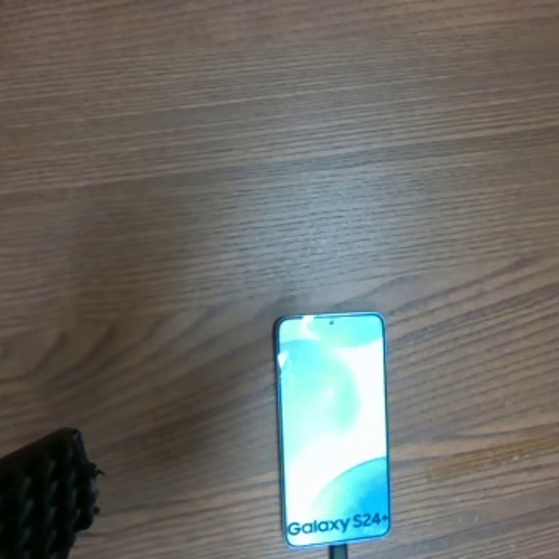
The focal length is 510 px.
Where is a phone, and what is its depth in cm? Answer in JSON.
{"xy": [329, 350], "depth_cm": 34.2}
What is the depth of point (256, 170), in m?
0.342
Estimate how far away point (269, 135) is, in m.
0.344
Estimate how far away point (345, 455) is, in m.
0.345
